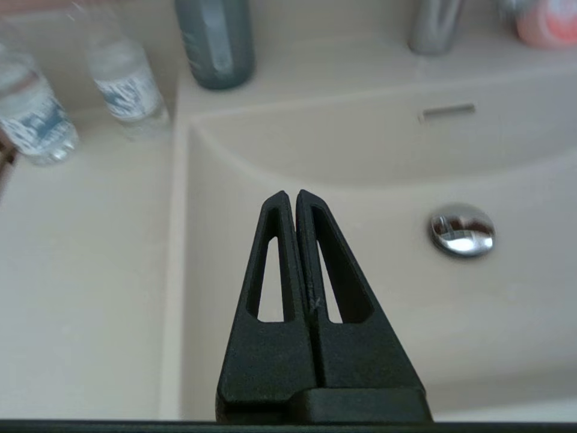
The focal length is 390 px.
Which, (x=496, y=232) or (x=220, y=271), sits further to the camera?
(x=496, y=232)

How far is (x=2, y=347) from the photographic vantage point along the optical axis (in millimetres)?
329

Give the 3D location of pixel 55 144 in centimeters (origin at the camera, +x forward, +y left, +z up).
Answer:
(45.2, 28.5, 8.8)

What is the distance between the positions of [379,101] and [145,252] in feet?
0.985

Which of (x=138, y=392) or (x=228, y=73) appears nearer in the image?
(x=138, y=392)

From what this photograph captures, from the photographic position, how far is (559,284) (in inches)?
16.28

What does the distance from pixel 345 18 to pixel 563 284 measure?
38.0cm

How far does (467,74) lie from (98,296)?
45.3 centimetres

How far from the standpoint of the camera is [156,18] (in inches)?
17.63

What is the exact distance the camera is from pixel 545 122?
1.533ft

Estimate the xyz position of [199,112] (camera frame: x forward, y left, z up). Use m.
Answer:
(0.428, 0.100, 0.116)

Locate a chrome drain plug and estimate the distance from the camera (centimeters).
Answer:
(461,230), 44.9 centimeters

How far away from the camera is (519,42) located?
0.470m

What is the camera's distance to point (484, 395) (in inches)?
13.35

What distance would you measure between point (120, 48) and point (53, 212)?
0.198 meters

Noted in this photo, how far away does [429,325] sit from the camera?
396 mm

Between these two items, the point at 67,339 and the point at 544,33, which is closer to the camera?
the point at 67,339

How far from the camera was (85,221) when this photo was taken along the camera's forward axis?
41.3cm
